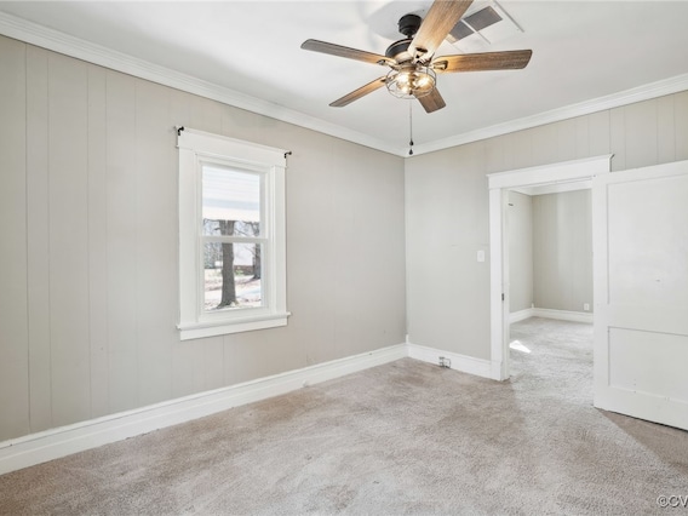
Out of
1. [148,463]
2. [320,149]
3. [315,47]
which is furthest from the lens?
[320,149]

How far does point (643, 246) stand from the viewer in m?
2.96

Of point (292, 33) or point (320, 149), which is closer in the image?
point (292, 33)

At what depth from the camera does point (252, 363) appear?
3.37m

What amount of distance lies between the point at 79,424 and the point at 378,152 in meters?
3.90

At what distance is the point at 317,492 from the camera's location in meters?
2.08

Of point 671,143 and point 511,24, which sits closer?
point 511,24

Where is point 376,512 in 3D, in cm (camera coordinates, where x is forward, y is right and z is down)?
(191, 17, 133)

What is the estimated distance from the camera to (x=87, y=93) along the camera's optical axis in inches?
100

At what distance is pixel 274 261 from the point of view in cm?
351

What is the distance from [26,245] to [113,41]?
57.5 inches

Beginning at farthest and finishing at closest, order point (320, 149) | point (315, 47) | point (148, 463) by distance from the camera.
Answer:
point (320, 149), point (148, 463), point (315, 47)

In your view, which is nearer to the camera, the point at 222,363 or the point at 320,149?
the point at 222,363

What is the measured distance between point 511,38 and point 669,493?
9.47 ft

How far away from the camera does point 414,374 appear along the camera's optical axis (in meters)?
4.12

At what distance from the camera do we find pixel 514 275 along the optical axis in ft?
24.0

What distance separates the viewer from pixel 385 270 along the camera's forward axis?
4.63 metres

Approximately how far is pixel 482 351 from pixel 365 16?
345 cm

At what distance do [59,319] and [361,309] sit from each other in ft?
9.28

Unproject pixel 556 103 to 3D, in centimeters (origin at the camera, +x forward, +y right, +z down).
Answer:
(338, 197, -143)

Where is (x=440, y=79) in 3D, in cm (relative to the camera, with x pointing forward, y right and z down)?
(293, 78, -143)

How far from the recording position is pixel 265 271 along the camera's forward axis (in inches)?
138

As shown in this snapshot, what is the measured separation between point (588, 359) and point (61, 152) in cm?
584
